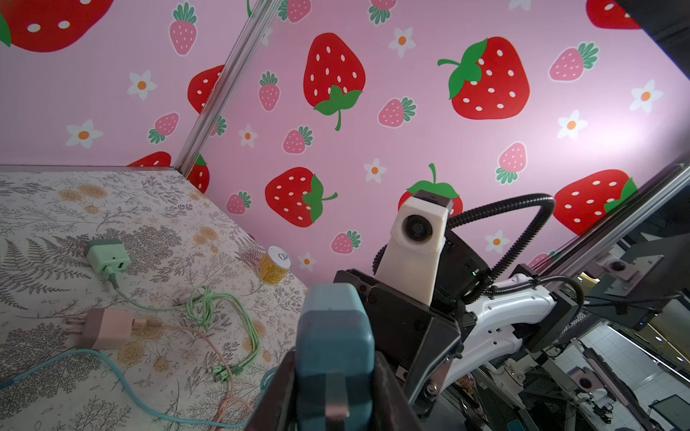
What is the depth value of the green charger seen at [108, 257]? Give it in centimeters. ~36.9 cm
How distant is the point seen at [334, 336] from the green charger seen at [108, 257]? Give it in centimeters. ~45.0 cm
From where this photo was taken, how far away is the point seen at [334, 336]? Give it in centimeters. ~8.2 cm
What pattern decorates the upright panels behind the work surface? The panels bear a pattern of strawberries and small white flowers on a pink background.
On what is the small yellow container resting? On the patterned tabletop.
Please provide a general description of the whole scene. A work surface with a botanical print holds pastel-coloured chargers, loose cables and a small yellow container. Pink panels with a fruit and flower design stand behind it. Black and white robotic equipment occupies the right side, and a blue-grey block-like object is in the foreground at the bottom.
